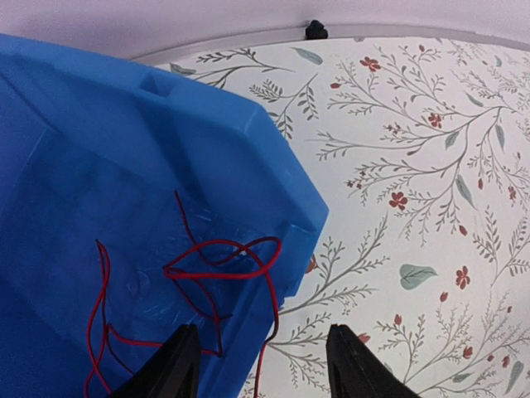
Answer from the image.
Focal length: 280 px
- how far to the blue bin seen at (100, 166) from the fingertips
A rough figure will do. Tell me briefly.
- About 0.16 m.
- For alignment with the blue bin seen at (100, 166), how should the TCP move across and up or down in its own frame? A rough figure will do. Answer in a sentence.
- You'd move 0.12 m left and 0.03 m up.
